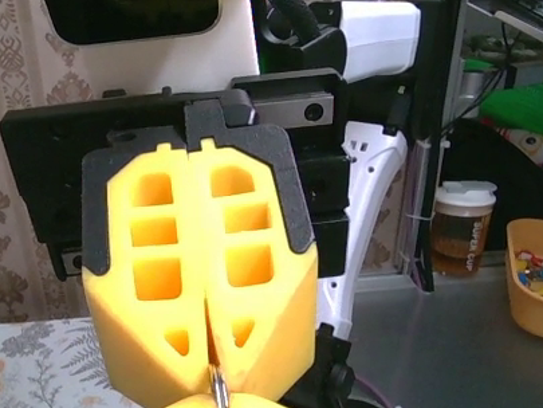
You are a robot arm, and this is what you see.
<question>What is the distance between the camera and pixel (x=528, y=177)? A rough figure will do.</question>
<answer>116 centimeters</answer>
<question>How much farther into the scene does pixel (x=520, y=359) lie than pixel (x=136, y=279)? A rough figure will do.</question>
<answer>56 centimeters</answer>
<question>Estimate the true distance between pixel (x=520, y=359) and pixel (x=136, y=279). A rough figure will do.</question>
<answer>67 centimeters</answer>
<question>How far away from the viewer does pixel (x=188, y=329) sit? A rough figure will do.</question>
<answer>10 centimeters</answer>
<question>Which is more close to camera, pixel (x=235, y=188) or pixel (x=465, y=317)?</question>
<answer>Pixel (x=235, y=188)</answer>
<question>Camera-to-pixel (x=188, y=176) range? A rough figure will do.</question>
<answer>12 centimeters</answer>
